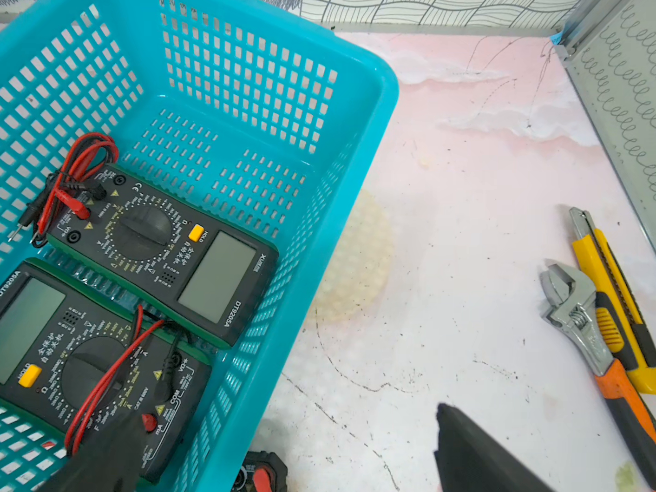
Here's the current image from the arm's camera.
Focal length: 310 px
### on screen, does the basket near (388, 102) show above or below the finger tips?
above

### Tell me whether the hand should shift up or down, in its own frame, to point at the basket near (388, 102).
up

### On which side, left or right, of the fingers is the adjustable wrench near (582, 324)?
right

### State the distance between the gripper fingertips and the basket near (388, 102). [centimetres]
about 20.4 centimetres

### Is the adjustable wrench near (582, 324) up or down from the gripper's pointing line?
down

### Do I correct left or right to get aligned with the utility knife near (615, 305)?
right

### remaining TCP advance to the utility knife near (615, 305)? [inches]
about 6.4 inches

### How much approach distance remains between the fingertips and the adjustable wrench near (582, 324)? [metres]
about 0.155 metres

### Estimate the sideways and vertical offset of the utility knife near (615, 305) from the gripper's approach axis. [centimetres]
right: 28.7 centimetres, then down: 7.4 centimetres

